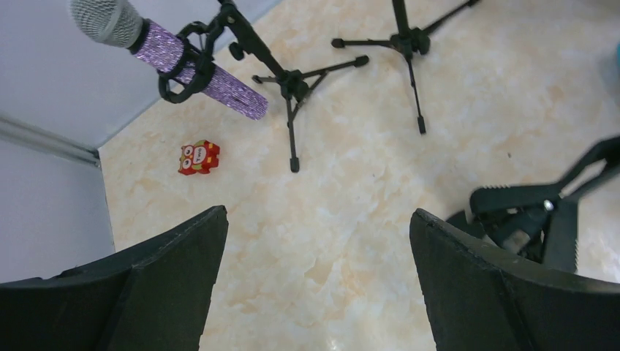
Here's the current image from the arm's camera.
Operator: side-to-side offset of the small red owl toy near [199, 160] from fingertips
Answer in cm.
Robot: Left: 19.1 centimeters.
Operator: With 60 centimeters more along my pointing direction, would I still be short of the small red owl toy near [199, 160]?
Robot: No.
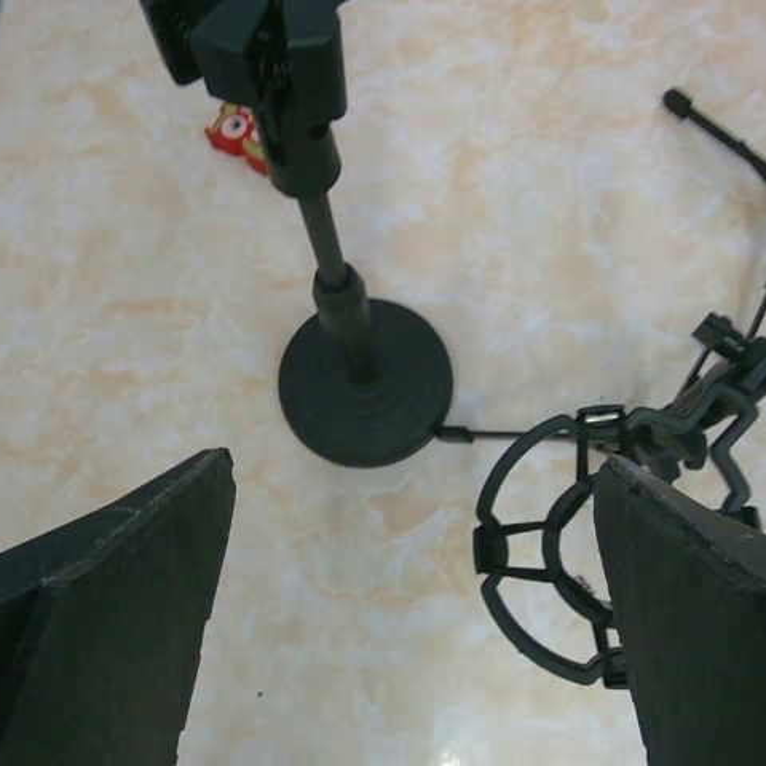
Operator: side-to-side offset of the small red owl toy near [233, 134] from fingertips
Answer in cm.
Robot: Left: 12.2 centimeters.
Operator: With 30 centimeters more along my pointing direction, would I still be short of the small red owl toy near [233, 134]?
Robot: Yes.
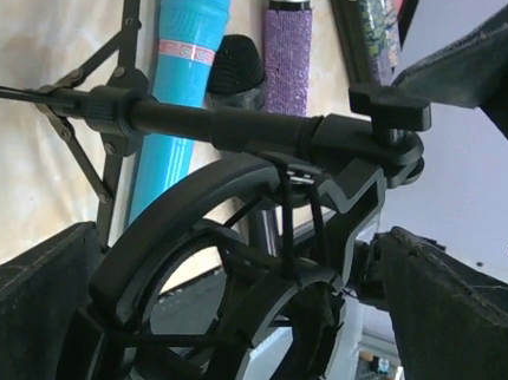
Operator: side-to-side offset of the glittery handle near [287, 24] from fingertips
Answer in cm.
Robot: Right: 4.4 centimeters.
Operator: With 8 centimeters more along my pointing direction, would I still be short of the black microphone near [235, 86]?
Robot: Yes.
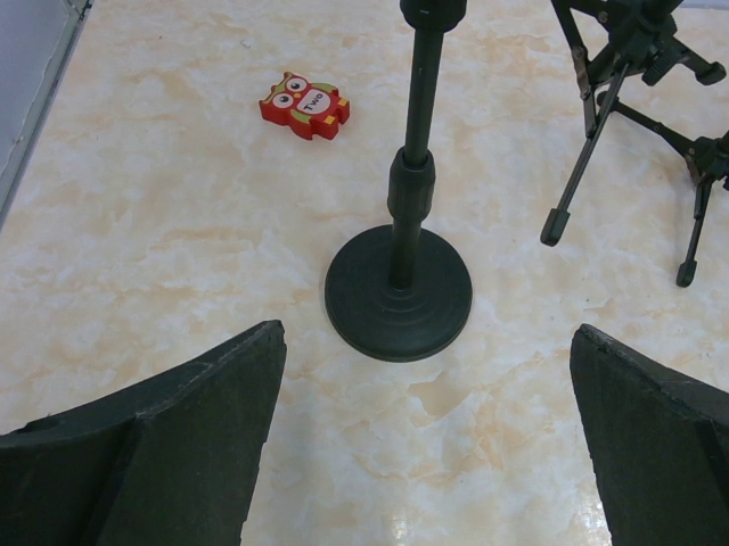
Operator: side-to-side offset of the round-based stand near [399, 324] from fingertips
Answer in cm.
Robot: Left: 1.7 centimeters.
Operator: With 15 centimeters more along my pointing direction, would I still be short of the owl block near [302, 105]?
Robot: Yes.
